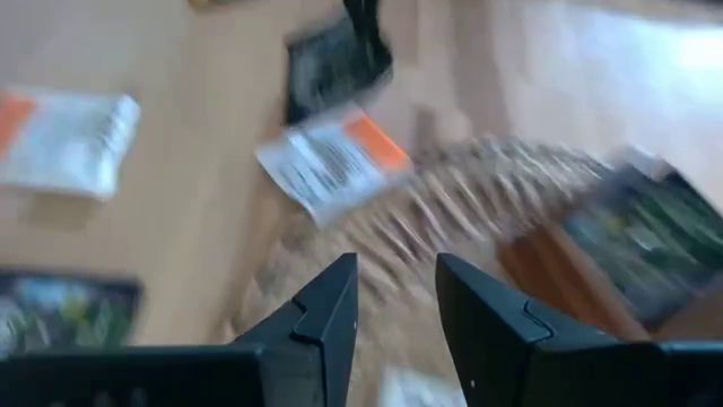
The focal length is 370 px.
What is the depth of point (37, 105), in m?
0.222
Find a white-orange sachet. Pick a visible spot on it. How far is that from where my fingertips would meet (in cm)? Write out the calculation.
Where the fingertips would meet: pixel (404, 267), depth ≈ 10.9 cm
White-orange sachet: pixel (328, 158), depth ≈ 23.9 cm
Ahead = object depth - fingertip depth = 23.9 - 10.9 = 13.0 cm
Right of the fingertips ≈ -3.7 cm
Down from the fingertips ≈ -4.8 cm
Straight-line distance = sqrt(ahead^2 + right^2 + down^2) = sqrt(13.0^2 + (-3.7)^2 + (-4.8)^2) = 14.3 cm
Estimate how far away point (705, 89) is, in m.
0.335
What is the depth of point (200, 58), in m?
0.259
